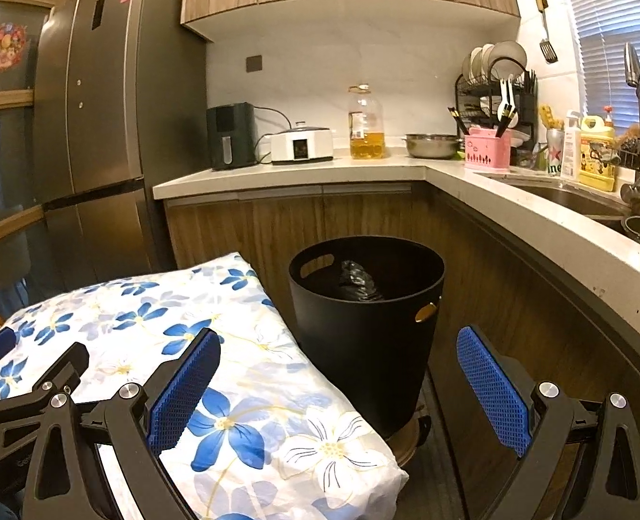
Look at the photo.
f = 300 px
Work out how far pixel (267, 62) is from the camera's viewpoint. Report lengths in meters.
Around 1.22 m.

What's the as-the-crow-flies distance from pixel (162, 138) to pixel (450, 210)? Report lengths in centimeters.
Around 108 cm, point to point.

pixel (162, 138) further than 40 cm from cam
Yes.

